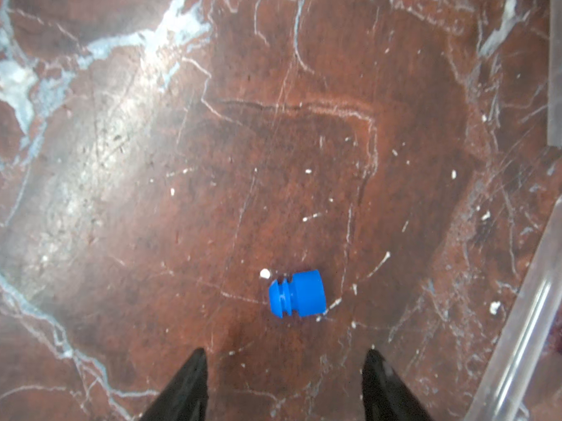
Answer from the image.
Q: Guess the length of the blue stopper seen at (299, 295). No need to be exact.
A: ~2 centimetres
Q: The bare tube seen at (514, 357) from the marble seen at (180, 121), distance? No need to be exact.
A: ~18 centimetres
